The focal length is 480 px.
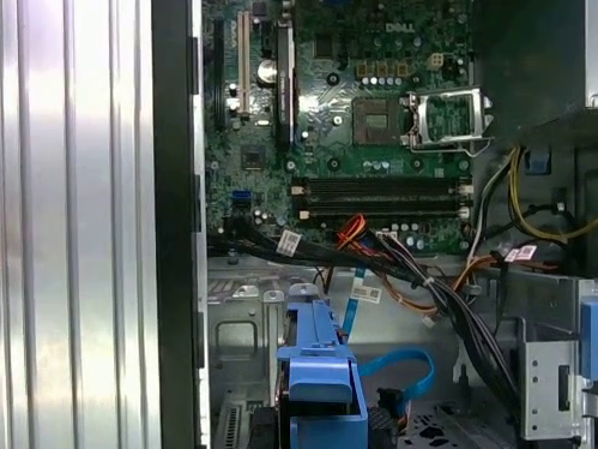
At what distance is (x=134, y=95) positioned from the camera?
1.413 ft

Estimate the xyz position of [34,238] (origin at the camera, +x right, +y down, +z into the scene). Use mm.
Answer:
(-239, 12, 421)

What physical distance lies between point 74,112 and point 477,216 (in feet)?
1.234

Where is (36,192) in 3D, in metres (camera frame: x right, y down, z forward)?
(-0.236, -0.029, 0.421)

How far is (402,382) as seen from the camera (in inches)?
17.58

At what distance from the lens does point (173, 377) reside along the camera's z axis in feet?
0.840

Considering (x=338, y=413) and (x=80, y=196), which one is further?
(x=80, y=196)

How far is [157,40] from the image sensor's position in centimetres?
25.7

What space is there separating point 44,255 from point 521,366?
39.5 centimetres

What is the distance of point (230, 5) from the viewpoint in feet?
1.370

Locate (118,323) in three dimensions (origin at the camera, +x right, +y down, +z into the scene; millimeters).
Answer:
(-166, 91, 428)

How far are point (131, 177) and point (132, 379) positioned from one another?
0.607ft

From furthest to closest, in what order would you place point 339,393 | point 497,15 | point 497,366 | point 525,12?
1. point 497,15
2. point 525,12
3. point 497,366
4. point 339,393

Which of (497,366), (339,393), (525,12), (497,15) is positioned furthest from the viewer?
(497,15)

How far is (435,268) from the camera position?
1.423ft

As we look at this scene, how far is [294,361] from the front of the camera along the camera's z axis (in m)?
0.135

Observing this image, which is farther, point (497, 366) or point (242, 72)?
point (242, 72)

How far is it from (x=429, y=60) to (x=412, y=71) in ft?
0.055

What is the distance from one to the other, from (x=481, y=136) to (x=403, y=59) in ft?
0.318

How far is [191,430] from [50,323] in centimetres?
23.4

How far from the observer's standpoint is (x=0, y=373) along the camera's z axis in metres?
0.415

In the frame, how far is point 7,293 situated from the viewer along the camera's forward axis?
0.418 m

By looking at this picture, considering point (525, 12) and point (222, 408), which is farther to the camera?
point (222, 408)
